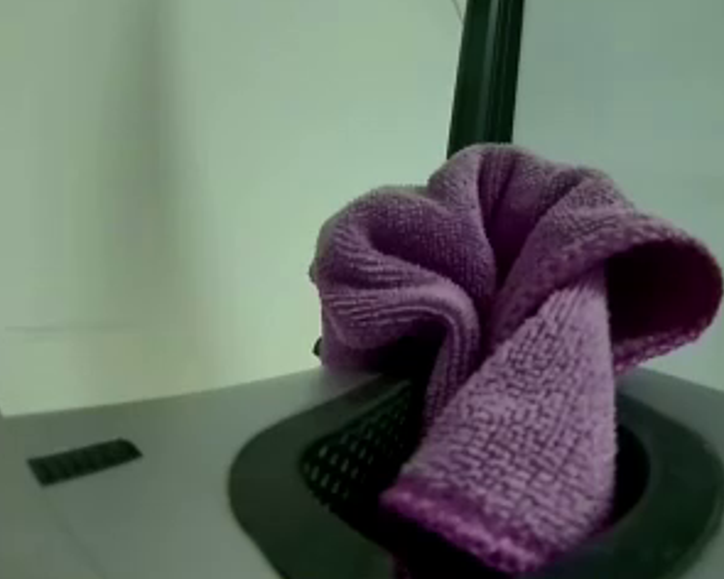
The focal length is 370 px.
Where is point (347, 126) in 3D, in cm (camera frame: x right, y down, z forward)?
(-5.0, -37.9, 84.3)

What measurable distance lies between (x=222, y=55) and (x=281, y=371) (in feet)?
1.93

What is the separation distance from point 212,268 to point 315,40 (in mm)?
473

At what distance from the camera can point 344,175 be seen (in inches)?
34.96

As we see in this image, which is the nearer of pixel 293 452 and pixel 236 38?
pixel 293 452

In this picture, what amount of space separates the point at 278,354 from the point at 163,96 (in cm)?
51.1

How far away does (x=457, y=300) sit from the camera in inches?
3.39

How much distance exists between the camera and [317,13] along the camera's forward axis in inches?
24.87

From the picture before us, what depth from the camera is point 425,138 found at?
134.6 centimetres

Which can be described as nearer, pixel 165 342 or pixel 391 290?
pixel 391 290

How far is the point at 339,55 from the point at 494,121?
78.9cm

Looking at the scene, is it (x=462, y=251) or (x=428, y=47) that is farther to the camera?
(x=428, y=47)

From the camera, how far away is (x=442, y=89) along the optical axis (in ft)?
4.68

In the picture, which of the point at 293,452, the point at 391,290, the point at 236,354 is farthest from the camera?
the point at 236,354

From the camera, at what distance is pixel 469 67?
10.3 centimetres

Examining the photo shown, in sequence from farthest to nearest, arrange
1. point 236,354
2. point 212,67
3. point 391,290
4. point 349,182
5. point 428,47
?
point 428,47 > point 349,182 > point 236,354 > point 212,67 > point 391,290

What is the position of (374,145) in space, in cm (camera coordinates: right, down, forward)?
(2.0, -39.0, 98.8)

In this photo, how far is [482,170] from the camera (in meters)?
0.09

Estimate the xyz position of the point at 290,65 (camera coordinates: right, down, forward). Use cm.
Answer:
(-15.4, -39.6, 62.1)

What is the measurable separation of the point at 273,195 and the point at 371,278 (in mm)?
632

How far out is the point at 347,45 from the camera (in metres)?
0.75

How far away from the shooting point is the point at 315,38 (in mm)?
653

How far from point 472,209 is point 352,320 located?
1.61 inches
